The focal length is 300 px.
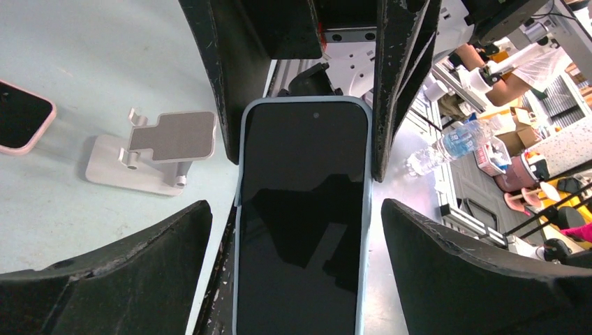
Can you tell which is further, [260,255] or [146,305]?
[260,255]

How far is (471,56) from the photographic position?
1.230 m

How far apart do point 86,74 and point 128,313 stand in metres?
0.433

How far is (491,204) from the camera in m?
2.748

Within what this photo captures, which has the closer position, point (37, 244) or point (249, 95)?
point (249, 95)

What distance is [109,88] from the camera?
408 mm

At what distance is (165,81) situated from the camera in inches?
18.29

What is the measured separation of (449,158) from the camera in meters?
0.697

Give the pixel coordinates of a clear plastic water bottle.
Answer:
[454,143]

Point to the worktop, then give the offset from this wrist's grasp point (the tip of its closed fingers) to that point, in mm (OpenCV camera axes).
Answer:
(84, 56), offset (-290, -172, 258)

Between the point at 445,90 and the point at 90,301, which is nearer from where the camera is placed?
the point at 90,301

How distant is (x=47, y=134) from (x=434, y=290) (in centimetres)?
42.3

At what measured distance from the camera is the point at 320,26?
0.179 meters

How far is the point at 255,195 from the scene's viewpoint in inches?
6.39

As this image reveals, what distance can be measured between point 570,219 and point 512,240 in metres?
1.710

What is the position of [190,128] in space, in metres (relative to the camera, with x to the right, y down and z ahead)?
(-0.119, -0.043, 0.329)

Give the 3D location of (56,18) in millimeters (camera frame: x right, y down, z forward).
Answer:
(-333, -206, 409)

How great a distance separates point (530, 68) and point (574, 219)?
147.0cm

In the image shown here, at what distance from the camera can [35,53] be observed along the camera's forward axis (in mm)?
373
